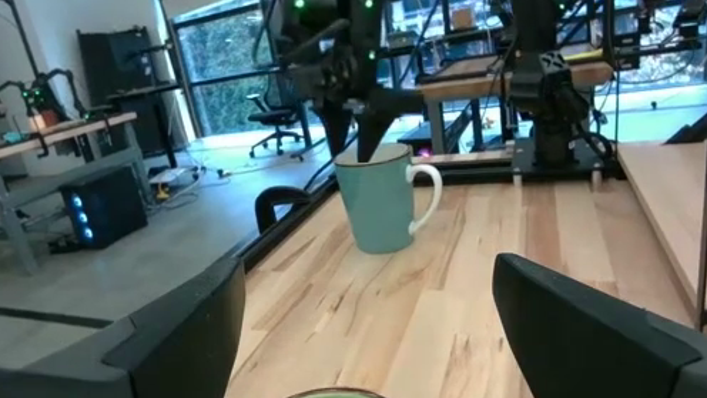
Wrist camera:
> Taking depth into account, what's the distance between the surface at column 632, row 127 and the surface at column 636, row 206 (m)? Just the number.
3.272
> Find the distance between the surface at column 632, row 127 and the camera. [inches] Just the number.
132.8
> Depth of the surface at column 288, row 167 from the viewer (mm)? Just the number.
4473
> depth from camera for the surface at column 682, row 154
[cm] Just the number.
59.8
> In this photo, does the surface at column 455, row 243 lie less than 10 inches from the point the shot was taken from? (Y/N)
N.
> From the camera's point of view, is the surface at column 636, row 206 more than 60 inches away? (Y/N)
N.
